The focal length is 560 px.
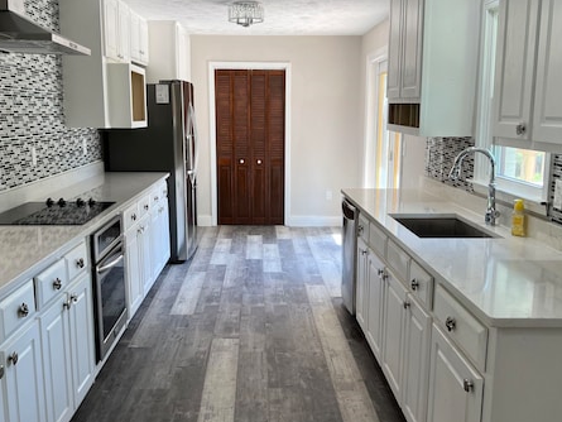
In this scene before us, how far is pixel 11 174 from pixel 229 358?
66.9 inches

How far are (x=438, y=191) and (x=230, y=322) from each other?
1721 millimetres

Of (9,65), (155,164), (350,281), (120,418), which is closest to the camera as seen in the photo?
(120,418)

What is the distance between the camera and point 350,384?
3.06 m

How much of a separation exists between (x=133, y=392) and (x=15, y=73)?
2015mm

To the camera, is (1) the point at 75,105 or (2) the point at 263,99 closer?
(1) the point at 75,105

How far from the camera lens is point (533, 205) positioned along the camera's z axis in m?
2.65

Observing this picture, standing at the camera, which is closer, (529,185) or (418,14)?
(529,185)

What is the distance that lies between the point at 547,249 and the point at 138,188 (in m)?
2.86

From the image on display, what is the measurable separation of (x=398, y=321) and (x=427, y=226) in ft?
2.68

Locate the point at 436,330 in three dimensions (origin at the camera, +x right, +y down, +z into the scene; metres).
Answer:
(0.58, 0.45, 2.11)

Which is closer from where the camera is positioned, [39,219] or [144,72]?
[39,219]

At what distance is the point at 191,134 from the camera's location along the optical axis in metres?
5.80

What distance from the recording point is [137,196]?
391 cm

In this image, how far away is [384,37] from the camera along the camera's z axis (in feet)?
18.7

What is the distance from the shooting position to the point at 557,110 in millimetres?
1890

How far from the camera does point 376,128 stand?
6.58 meters

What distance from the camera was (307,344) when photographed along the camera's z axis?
3582 millimetres

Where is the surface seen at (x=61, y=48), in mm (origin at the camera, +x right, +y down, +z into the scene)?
(-1201, -886, 3023)

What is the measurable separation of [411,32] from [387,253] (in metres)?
1.56

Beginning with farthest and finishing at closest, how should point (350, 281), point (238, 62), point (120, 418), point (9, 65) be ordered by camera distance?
point (238, 62), point (350, 281), point (9, 65), point (120, 418)

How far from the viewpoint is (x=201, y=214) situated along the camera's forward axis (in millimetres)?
7192

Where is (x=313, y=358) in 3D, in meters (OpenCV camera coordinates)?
(0.20, 0.89, 3.38)
